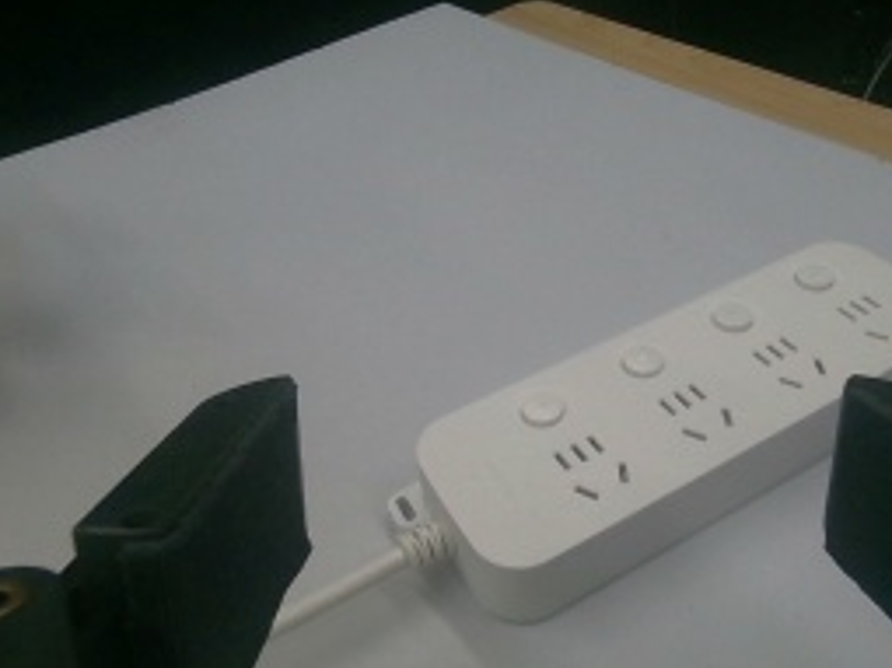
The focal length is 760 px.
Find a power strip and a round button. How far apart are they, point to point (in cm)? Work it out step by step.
Power strip: pixel (599, 459), depth ≈ 24.1 cm
Round button: pixel (540, 410), depth ≈ 25.6 cm
Difference in the image plane ≈ 2.3 cm
Depth difference = 25.6 - 24.1 = 1.5 cm
Distance = sqrt(difference in the image plane^2 + depth difference^2) = sqrt(2.3^2 + 1.5^2) = 2.7 cm
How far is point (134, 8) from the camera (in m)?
0.66
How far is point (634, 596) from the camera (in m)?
0.24
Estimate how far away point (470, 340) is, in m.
0.34
